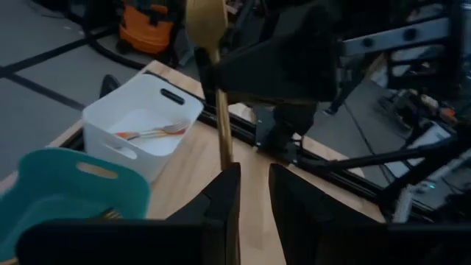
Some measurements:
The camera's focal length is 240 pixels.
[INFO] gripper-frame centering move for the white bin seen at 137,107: Left by 218 mm and down by 61 mm.
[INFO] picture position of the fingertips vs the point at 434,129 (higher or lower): Lower.
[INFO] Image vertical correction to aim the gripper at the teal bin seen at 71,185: Down.
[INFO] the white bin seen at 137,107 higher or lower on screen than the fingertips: Higher.
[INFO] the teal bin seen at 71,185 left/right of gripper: Left.
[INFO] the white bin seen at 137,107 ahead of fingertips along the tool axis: 388 mm.
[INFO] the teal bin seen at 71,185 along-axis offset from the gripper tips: 173 mm.
